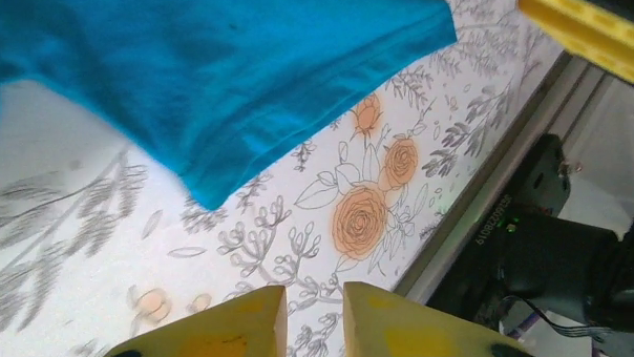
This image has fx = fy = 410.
**Question:** Quick sanity check: is the blue cloth at (x=218, y=34) closer than 120 millimetres to the end effector tips?
**Answer:** Yes.

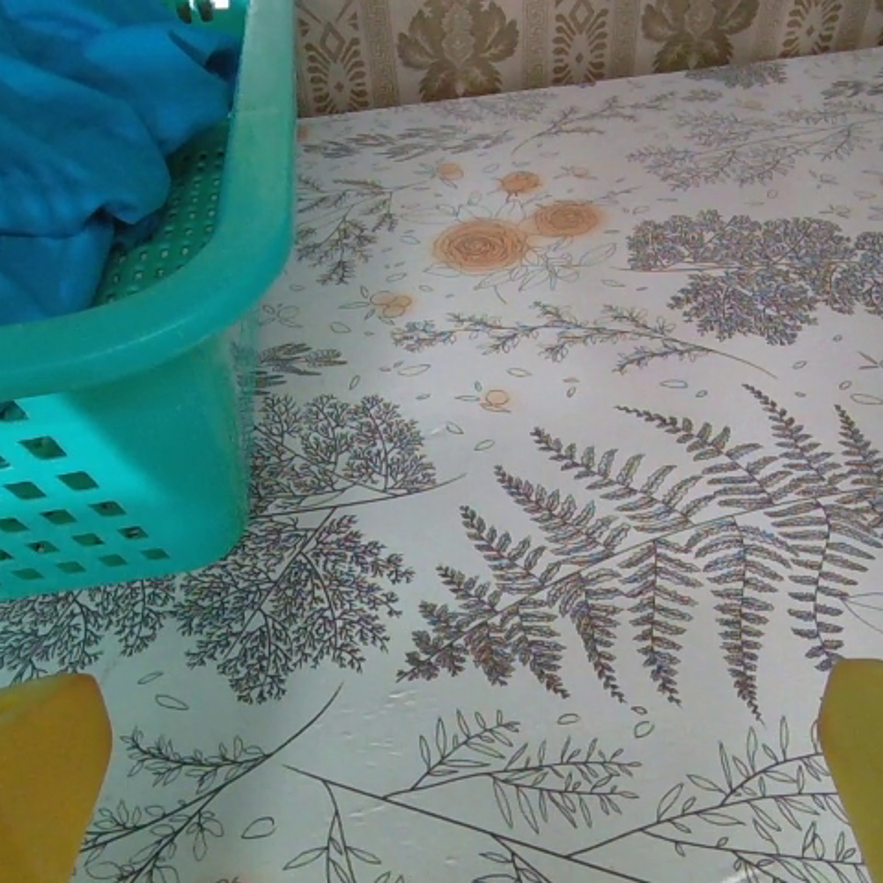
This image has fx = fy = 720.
**Question:** Quick sanity check: is the cloth at (x=19, y=124) closer than 180 millimetres to the end effector tips?
**Answer:** No.

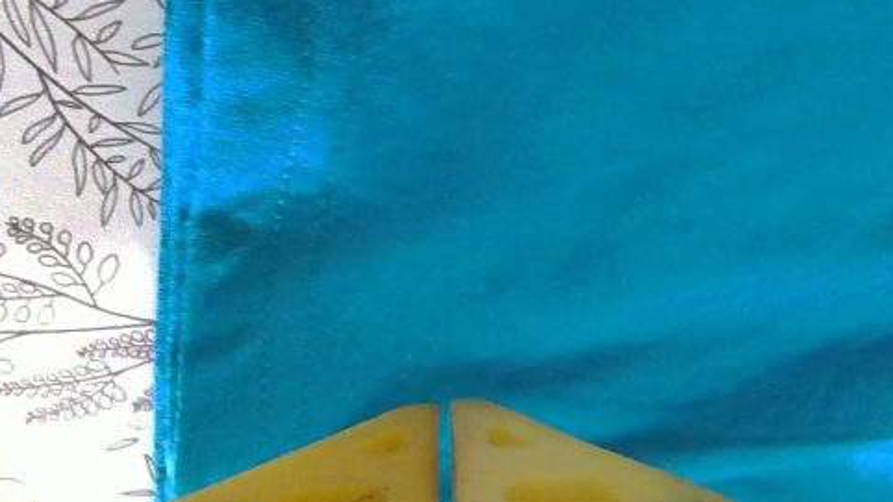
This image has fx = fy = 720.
**Question:** Quick sanity check: is the cloth at (x=588, y=108) closer than 96 millimetres to the end effector tips?
**Answer:** Yes.

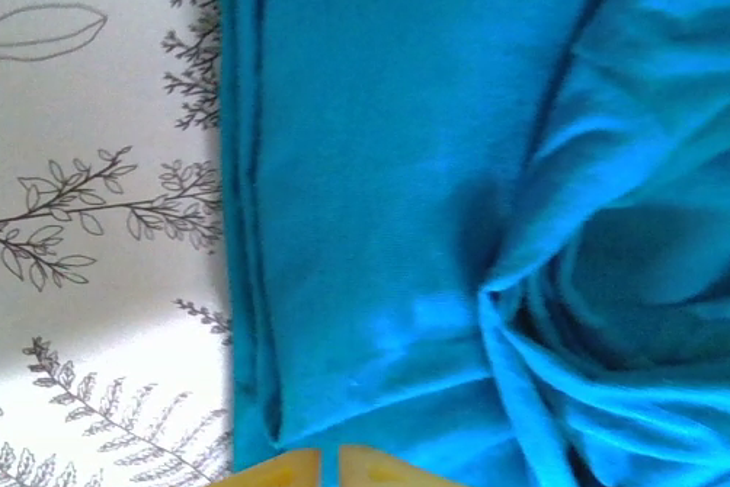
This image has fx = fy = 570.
**Question:** Quick sanity check: is the cloth at (x=500, y=157) closer than 100 millimetres to the end effector tips?
**Answer:** Yes.

